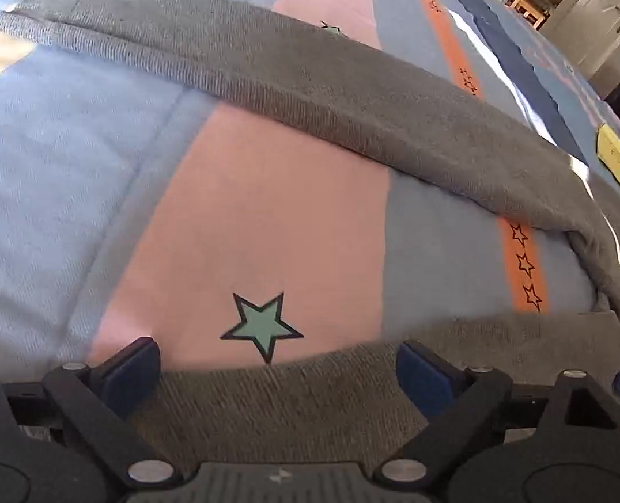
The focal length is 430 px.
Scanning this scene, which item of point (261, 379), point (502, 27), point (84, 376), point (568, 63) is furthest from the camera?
point (568, 63)

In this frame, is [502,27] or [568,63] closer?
[502,27]

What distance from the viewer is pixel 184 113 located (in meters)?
0.239

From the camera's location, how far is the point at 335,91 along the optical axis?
1.014 ft

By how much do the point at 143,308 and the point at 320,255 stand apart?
9.5 cm

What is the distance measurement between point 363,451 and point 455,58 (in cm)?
54.5

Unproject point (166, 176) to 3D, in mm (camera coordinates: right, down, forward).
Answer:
(-73, -38, 209)

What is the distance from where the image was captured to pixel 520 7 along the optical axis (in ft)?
12.435

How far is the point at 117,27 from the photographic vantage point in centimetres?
25.7

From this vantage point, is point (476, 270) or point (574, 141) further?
point (574, 141)

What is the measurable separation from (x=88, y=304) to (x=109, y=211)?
49 millimetres

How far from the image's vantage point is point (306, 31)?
13.58 inches

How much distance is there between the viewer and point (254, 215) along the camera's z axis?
219 mm

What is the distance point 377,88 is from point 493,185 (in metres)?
0.125

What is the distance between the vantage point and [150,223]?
0.190 metres

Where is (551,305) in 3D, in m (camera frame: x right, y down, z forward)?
(0.192, 0.043, 0.302)

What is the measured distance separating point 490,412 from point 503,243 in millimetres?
258

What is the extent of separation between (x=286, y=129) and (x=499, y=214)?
186 mm

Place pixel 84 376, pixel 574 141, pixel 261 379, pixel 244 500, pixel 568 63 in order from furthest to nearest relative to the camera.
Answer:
pixel 568 63, pixel 574 141, pixel 261 379, pixel 84 376, pixel 244 500

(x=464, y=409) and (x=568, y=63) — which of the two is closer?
(x=464, y=409)

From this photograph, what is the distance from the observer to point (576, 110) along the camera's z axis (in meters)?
0.777

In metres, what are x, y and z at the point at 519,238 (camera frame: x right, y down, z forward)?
(0.174, -0.010, 0.327)

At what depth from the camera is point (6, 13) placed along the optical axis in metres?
0.220
